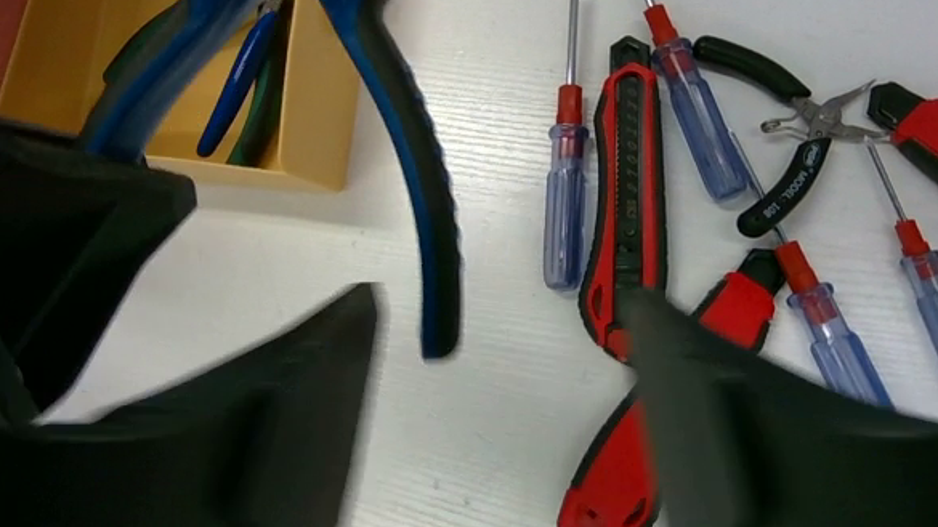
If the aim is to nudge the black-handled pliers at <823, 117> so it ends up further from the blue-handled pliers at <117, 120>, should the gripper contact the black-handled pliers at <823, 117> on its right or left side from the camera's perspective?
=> left
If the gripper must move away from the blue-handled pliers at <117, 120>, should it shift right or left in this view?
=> right
